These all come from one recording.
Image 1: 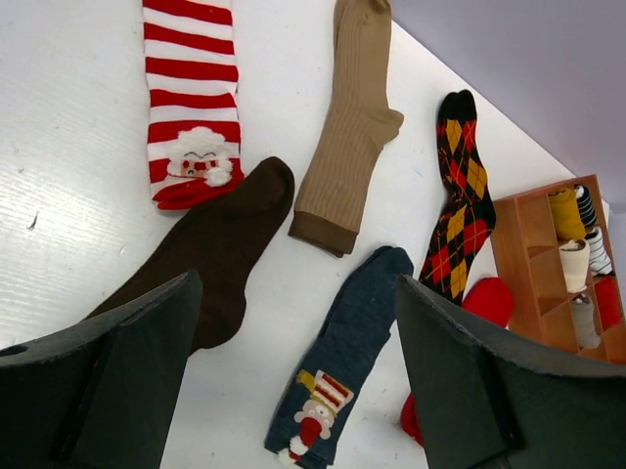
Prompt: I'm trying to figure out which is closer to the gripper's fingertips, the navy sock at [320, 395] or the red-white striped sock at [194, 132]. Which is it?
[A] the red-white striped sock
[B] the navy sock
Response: [A] the red-white striped sock

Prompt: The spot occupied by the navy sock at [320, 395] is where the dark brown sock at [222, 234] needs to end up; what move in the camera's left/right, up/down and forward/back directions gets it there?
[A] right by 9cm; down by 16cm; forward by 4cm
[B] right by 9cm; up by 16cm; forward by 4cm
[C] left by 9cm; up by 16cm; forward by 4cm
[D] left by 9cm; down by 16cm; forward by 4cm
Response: [A] right by 9cm; down by 16cm; forward by 4cm

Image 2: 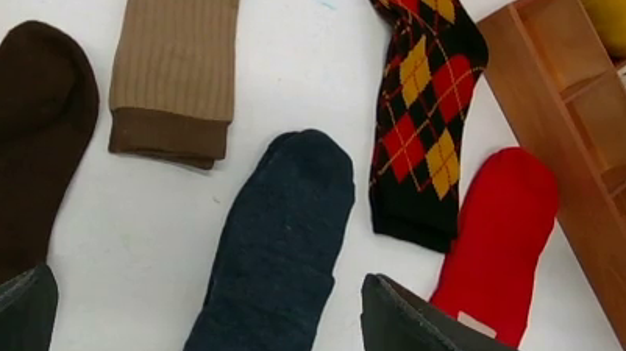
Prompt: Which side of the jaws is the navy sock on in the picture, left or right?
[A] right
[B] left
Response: [A] right

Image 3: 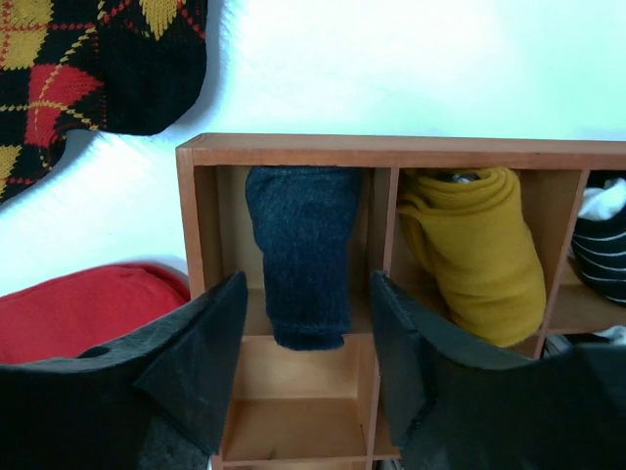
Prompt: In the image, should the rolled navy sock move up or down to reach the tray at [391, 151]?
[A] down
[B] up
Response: [B] up

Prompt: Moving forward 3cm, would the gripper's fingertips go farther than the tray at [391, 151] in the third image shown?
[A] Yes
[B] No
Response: [B] No

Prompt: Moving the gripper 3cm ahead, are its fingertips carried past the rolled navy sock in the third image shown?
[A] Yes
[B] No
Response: [A] Yes

